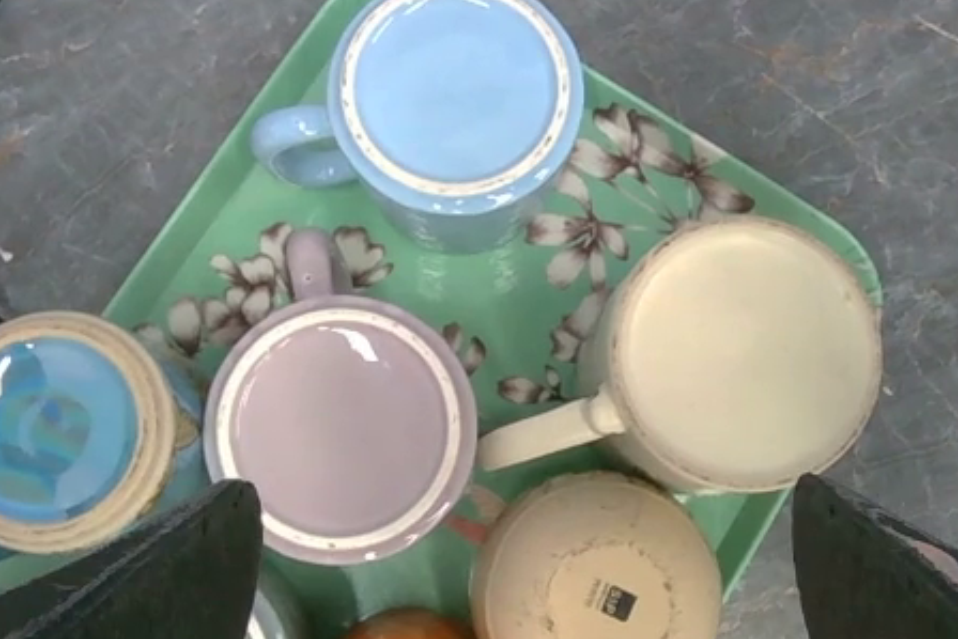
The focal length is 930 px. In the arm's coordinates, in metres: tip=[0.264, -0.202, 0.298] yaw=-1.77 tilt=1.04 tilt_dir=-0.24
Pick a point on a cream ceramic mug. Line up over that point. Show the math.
Cream ceramic mug: pixel (597, 575)
Going straight down, the gripper lands at: (495, 522)
Error right in the image ~ 0.037 m
Error up in the image ~ -0.021 m
Image right, in the arm's axes = (cos(yaw), sin(yaw)) = (cos(-1.77), sin(-1.77)) = (-0.198, -0.980)
Image up, in the arm's axes = (-sin(yaw), cos(yaw)) = (0.980, -0.198)
Move = error right * image right + error up * image up = 0.037 * (-0.198, -0.980) + (-0.021) * (0.980, -0.198) = (-0.028, -0.032) m
New position = tip + move = (0.264, -0.202) + (-0.028, -0.032) = (0.236, -0.234) m
Distance to move = sqrt((-0.028)**2 + (-0.032)**2) = 0.043 m
Lined up before the move (within 0.02 m)? 0.043 >= 0.02, so no
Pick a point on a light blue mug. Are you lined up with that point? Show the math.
Light blue mug: pixel (447, 120)
Going straight down, the gripper lands at: (495, 522)
Error right in the image ~ -0.018 m
Error up in the image ~ 0.155 m
Image right, in the arm's axes = (cos(yaw), sin(yaw)) = (cos(-1.77), sin(-1.77)) = (-0.198, -0.980)
Image up, in the arm's axes = (-sin(yaw), cos(yaw)) = (0.980, -0.198)
Move = error right * image right + error up * image up = -0.018 * (-0.198, -0.980) + 0.155 * (0.980, -0.198) = (0.155, -0.013) m
New position = tip + move = (0.264, -0.202) + (0.155, -0.013) = (0.419, -0.215) m
Distance to move = sqrt(0.155**2 + (-0.013)**2) = 0.156 m
Lined up (within 0.02 m)? 0.156 >= 0.02, so no
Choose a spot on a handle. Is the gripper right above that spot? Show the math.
Handle: pixel (584, 419)
Going straight down, the gripper lands at: (495, 522)
Error right in the image ~ 0.032 m
Error up in the image ~ 0.036 m
Image right, in the arm's axes = (cos(yaw), sin(yaw)) = (cos(-1.77), sin(-1.77)) = (-0.198, -0.980)
Image up, in the arm's axes = (-sin(yaw), cos(yaw)) = (0.980, -0.198)
Move = error right * image right + error up * image up = 0.032 * (-0.198, -0.980) + 0.036 * (0.980, -0.198) = (0.029, -0.038) m
New position = tip + move = (0.264, -0.202) + (0.029, -0.038) = (0.293, -0.240) m
Distance to move = sqrt(0.029**2 + (-0.038)**2) = 0.048 m
Lined up (within 0.02 m)? 0.048 >= 0.02, so no
